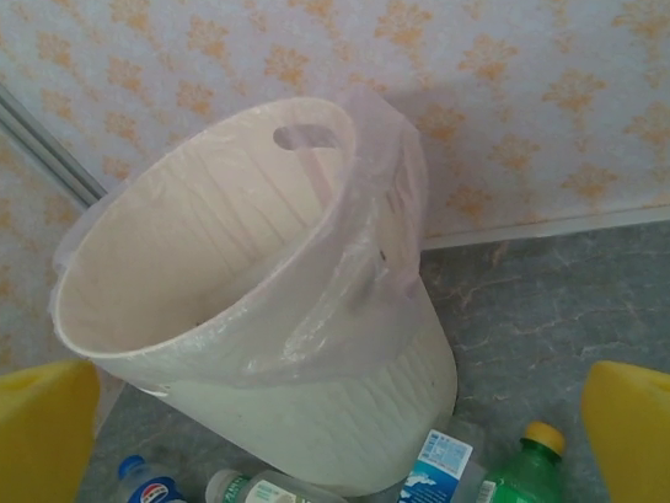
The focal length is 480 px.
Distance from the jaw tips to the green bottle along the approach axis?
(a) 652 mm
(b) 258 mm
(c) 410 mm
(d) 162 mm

d

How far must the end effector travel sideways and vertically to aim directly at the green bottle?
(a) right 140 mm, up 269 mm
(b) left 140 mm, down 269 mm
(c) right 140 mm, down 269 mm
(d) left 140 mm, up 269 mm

c

